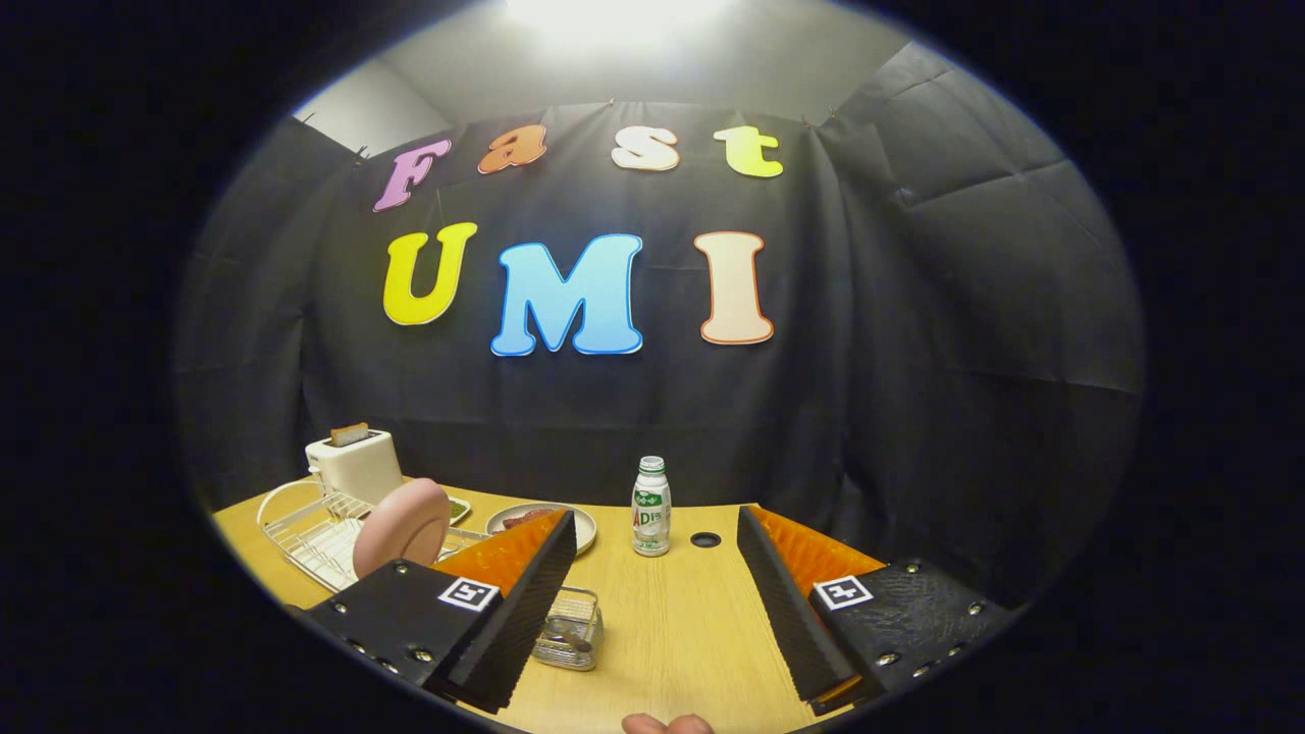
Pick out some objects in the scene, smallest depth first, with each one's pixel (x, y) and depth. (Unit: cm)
1. white bottle: [650, 499]; 45.8 cm
2. yellow letter U: [400, 305]; 66.3 cm
3. blue letter M: [599, 280]; 68.7 cm

